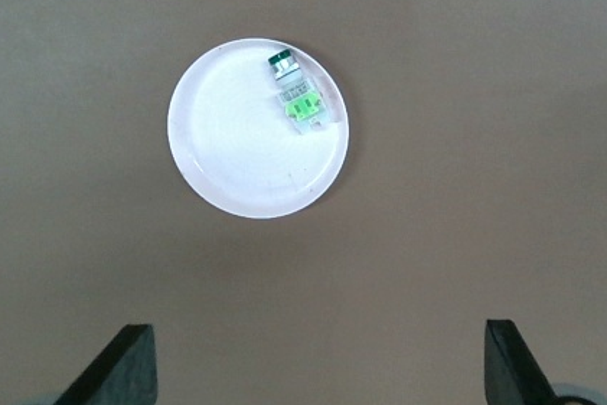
remaining stroke from the fingertips to the white plate at (241,153) (millimetres) = 421
the white plate at (241,153) horizontal side vs hand = left
